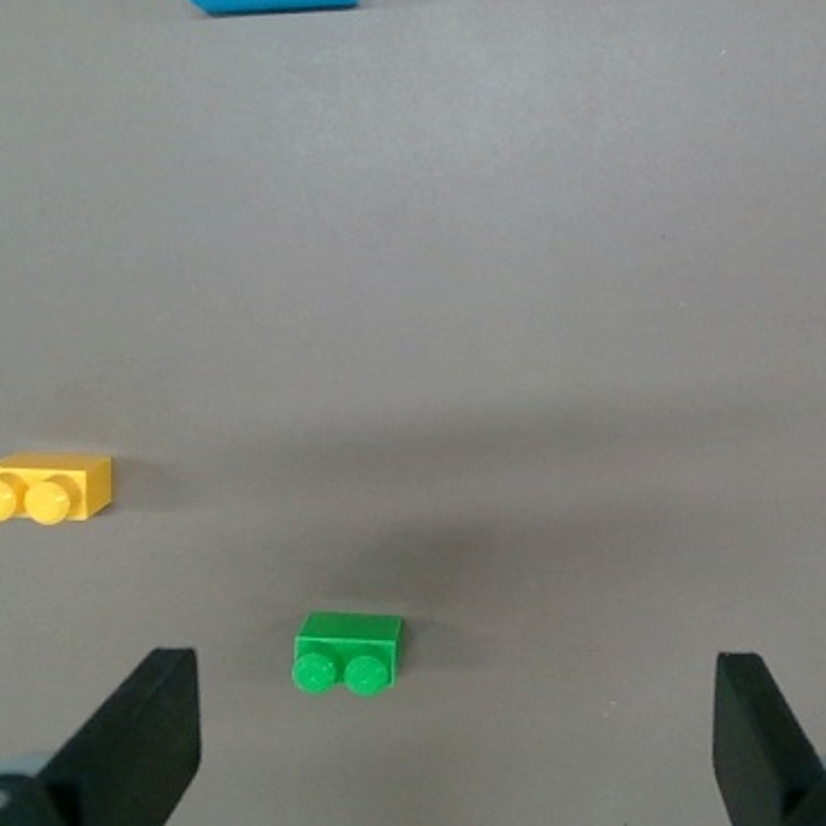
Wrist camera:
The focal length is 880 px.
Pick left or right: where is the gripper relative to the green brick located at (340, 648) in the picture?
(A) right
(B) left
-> A
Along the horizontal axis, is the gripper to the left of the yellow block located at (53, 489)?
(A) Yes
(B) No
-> B
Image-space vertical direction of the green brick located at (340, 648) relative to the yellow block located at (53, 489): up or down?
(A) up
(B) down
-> B
